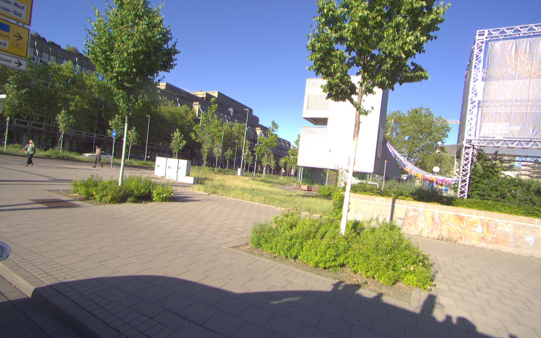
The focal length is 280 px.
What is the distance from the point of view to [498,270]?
209 inches

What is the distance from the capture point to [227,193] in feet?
40.6

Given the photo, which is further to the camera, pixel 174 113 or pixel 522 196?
pixel 174 113

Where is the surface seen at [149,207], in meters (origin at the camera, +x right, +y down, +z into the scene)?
(-3.34, 0.82, 7.59)

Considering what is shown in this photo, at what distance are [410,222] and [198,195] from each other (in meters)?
7.79

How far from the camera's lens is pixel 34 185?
9.26 m

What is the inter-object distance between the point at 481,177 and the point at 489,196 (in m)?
1.17

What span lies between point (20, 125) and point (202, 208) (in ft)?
211

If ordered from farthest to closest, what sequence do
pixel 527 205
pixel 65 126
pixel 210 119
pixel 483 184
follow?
1. pixel 65 126
2. pixel 210 119
3. pixel 483 184
4. pixel 527 205

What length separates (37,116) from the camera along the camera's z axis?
49105 mm

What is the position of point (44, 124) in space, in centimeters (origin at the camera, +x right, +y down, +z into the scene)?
(-4571, -1002, 5598)

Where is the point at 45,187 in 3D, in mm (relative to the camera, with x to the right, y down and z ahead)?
(-7461, 332, 9163)

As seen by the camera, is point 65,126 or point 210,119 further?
point 65,126

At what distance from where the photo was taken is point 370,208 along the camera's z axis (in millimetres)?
8623

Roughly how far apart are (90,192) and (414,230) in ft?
30.3

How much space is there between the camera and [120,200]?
773 cm

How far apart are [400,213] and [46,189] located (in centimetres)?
1084

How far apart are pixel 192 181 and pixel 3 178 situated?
9350mm

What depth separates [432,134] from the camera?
6205cm

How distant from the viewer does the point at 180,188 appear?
13596mm

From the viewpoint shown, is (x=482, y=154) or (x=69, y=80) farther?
(x=69, y=80)

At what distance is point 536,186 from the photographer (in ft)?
39.0

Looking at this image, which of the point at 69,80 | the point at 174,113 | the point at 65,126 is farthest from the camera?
the point at 174,113
